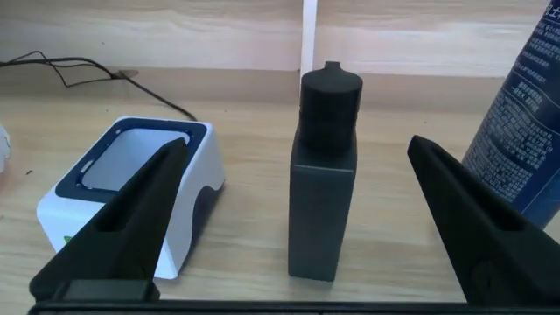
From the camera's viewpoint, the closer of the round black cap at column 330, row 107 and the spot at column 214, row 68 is the round black cap at column 330, row 107.
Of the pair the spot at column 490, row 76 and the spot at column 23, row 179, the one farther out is the spot at column 490, row 76.
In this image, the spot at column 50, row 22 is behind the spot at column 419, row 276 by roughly 32.4 centimeters.
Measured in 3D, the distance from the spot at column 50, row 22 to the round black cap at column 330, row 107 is 65.5 centimeters.
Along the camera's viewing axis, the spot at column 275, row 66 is 53.4 centimeters out.
